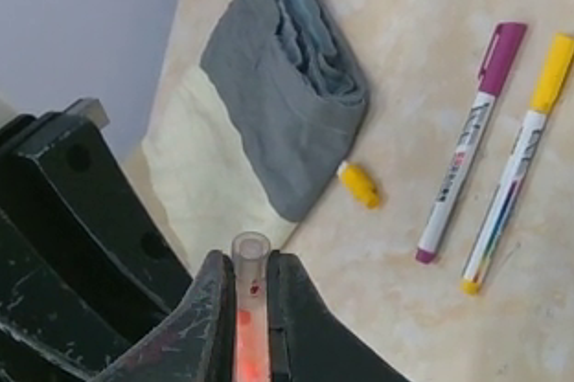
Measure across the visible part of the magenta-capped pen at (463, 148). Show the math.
Actual size ~ 14.0 cm
Edge pixels: (420, 262), (513, 22)
Apparent size = sqrt((513 - 420)**2 + (262 - 22)**2) = 257 px
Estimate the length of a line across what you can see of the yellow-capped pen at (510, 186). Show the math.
Actual size ~ 13.7 cm
Edge pixels: (469, 293), (568, 38)
Apparent size = sqrt((568 - 469)**2 + (293 - 38)**2) = 274 px
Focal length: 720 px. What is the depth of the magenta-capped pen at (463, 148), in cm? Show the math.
Depth = focal length * actual size / apparent size = 720 * 14.0 / 257 = 39.2 cm
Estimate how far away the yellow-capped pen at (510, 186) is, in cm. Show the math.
Depth = focal length * actual size / apparent size = 720 * 13.7 / 274 = 36.0 cm
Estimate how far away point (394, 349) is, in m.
0.414
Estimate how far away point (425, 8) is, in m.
0.460
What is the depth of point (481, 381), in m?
0.361
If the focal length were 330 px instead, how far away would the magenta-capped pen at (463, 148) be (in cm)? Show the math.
Depth = focal length * actual size / apparent size = 330 * 14.0 / 257 = 18.0 cm
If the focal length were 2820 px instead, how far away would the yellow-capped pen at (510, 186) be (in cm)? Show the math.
Depth = focal length * actual size / apparent size = 2820 * 13.7 / 274 = 141.0 cm
